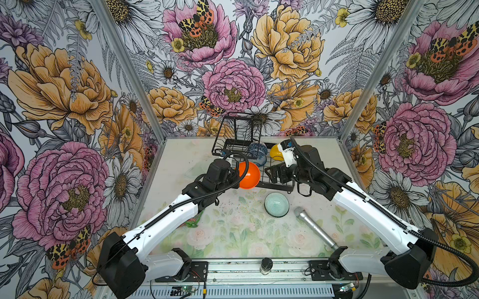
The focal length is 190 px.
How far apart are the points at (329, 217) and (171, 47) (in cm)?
107.5
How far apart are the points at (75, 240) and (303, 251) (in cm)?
84.8
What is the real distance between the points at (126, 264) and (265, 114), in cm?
96.4
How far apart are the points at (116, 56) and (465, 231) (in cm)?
143.7
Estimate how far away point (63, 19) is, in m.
0.59
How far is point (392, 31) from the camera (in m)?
0.81
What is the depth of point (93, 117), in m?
0.71
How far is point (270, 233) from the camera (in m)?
0.85
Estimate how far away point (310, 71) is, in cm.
95.1
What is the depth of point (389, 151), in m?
0.89
